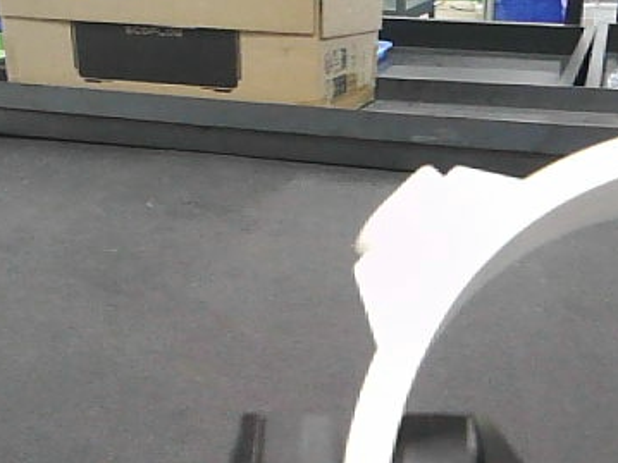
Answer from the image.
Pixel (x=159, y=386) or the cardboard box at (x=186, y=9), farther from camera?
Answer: Of pixel (x=159, y=386) and the cardboard box at (x=186, y=9), the more remote from the camera is the cardboard box at (x=186, y=9).
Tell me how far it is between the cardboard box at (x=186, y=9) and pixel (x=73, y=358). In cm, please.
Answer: The distance separating the cardboard box at (x=186, y=9) and pixel (x=73, y=358) is roughly 54.7 cm.
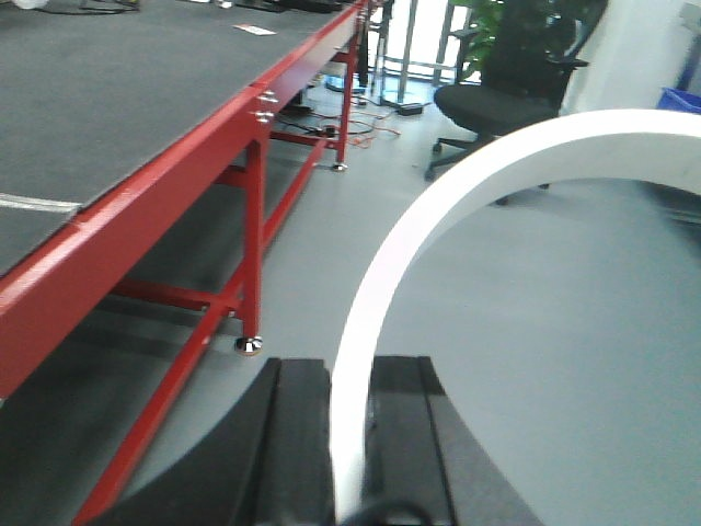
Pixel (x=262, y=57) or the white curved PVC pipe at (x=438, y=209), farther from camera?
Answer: Of pixel (x=262, y=57) and the white curved PVC pipe at (x=438, y=209), the more remote from the camera is pixel (x=262, y=57).
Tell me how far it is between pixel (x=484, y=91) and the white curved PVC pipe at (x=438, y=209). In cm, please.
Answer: The distance separating pixel (x=484, y=91) and the white curved PVC pipe at (x=438, y=209) is roughly 273.8 cm.
